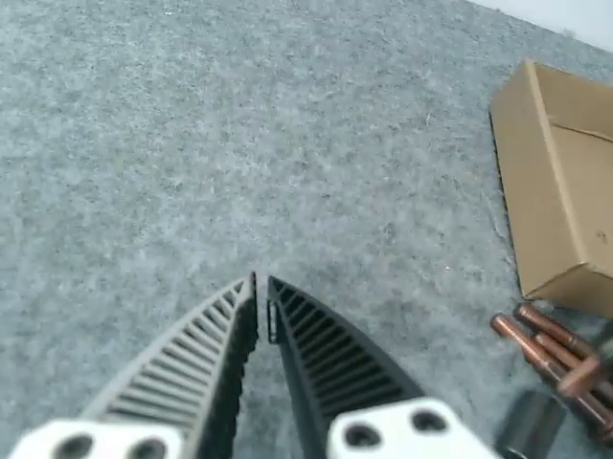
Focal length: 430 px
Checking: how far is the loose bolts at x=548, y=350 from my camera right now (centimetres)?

20.1

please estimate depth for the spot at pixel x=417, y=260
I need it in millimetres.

217

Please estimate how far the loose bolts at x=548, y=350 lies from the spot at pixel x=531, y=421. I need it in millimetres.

39

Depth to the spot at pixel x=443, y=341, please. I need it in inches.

7.9

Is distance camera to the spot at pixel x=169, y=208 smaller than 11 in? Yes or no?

yes

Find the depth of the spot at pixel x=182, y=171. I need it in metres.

0.207

